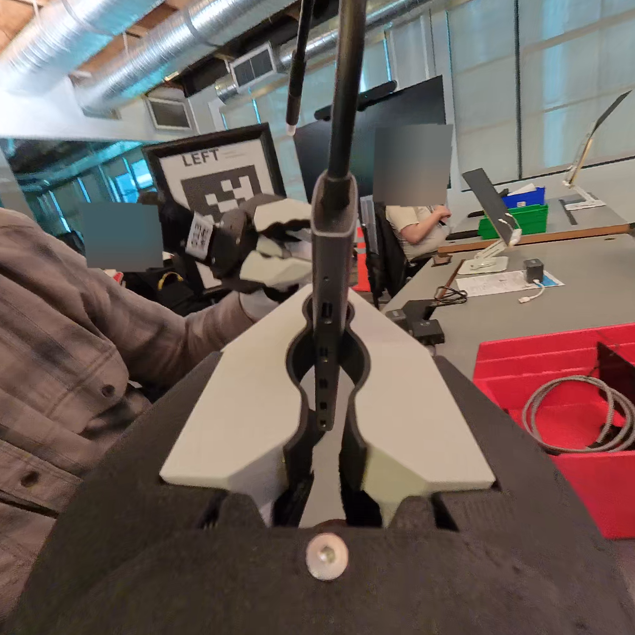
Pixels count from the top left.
How much distance separates the camera from the spot at pixel [169, 551]? Answer in inches. Tell me briefly. Answer: From the lens, the spot at pixel [169, 551] is about 2.0 inches away.
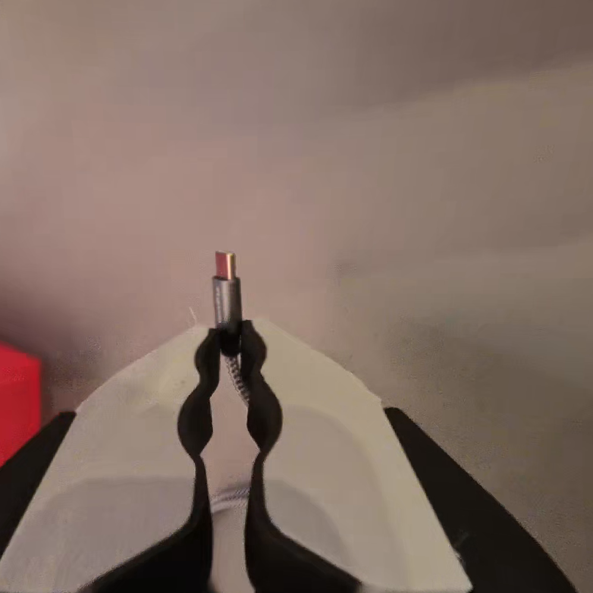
How much distance separates the camera from the spot at pixel [549, 373]? Answer in inches. Tell me briefly. Answer: From the lens, the spot at pixel [549, 373] is about 6.0 inches away.
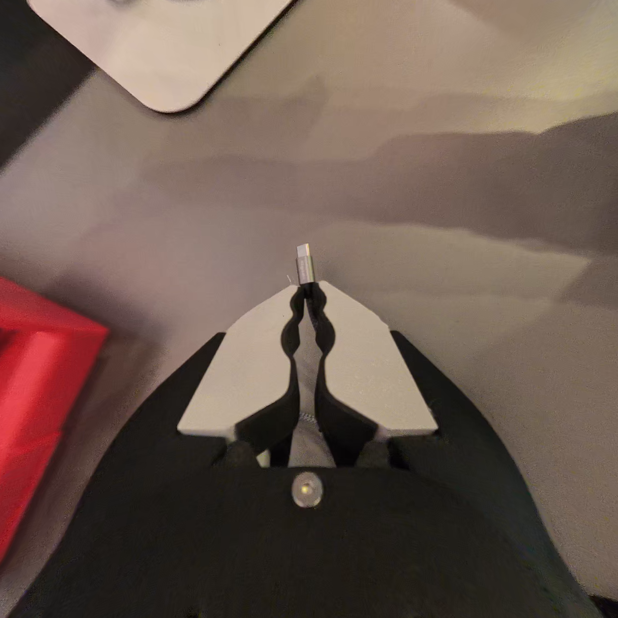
How much distance separates the camera from the spot at pixel [550, 68]? Answer in inches. Tell me briefly. Answer: From the lens, the spot at pixel [550, 68] is about 7.1 inches away.
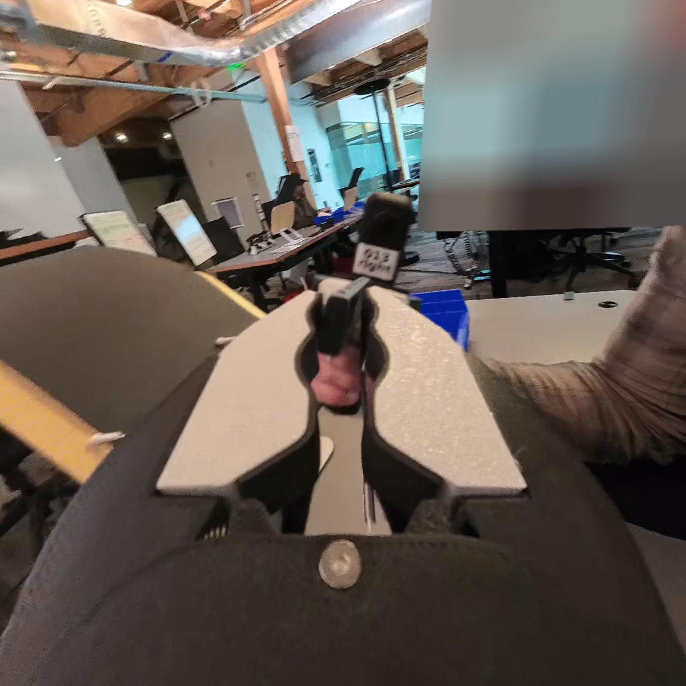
How much distance separates the camera from the spot at pixel [26, 492]? Answer in inches. Tell me briefly. Answer: From the lens, the spot at pixel [26, 492] is about 61.2 inches away.
